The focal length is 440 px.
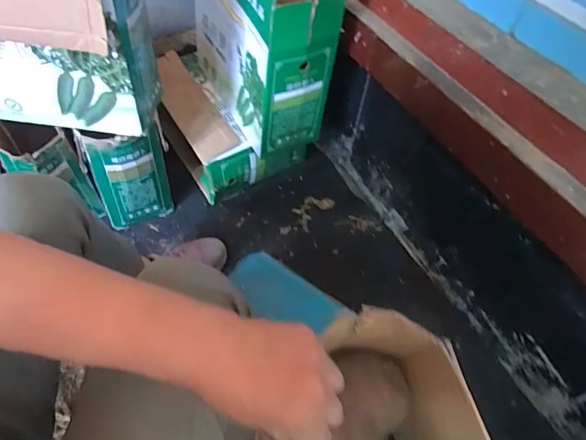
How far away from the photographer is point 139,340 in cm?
28.1

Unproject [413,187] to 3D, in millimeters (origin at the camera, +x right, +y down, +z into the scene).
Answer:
(224, -64, 861)

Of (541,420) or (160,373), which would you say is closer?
(160,373)

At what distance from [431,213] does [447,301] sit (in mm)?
178

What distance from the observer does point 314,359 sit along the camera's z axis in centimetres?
32.5

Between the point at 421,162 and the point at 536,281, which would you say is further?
the point at 421,162

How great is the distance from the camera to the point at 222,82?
3.097 ft

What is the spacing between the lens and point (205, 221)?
962mm

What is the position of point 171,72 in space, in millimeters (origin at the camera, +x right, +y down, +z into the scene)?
(-281, -336, 963)

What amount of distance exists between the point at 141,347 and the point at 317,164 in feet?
2.632

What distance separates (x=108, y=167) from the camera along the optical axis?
759mm

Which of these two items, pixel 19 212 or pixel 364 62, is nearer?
pixel 19 212

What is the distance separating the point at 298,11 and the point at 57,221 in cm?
45.1

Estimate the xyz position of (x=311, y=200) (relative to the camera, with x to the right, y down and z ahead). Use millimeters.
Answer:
(36, -47, 996)

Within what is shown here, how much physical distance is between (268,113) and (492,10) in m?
0.374

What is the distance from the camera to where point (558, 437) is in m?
0.750

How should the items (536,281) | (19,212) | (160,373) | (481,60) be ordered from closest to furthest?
(160,373) → (19,212) → (481,60) → (536,281)

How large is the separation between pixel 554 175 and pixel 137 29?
1.911 ft

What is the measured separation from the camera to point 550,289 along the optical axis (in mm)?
667

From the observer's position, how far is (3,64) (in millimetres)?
586

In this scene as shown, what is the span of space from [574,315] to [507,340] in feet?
0.479

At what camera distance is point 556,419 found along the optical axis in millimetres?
741

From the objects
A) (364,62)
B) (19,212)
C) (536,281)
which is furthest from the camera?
(364,62)
